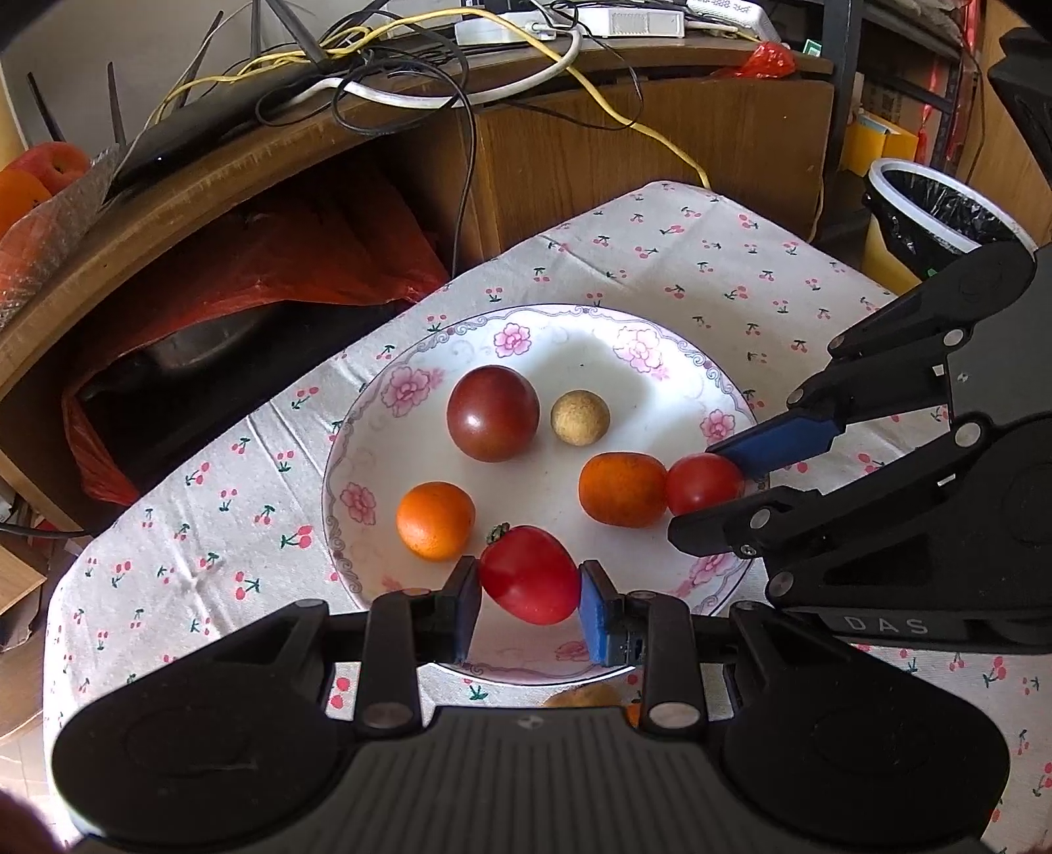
### After rotating this photo by 180 degrees, is the round red tomato at (702, 479) to the right or left of the dark red tomato at (494, 413)?
A. left B. right
A. left

### If I poke the round red tomato at (702, 479) on its right side, will it slide toward the centre of the photo?
A. no B. yes
B. yes

### With image rows numbered from the top starting at zero, is the row number of the small tan round fruit at (579, 418) larger than that of the oval red tomato at (526, 564)?
A. yes B. no
B. no

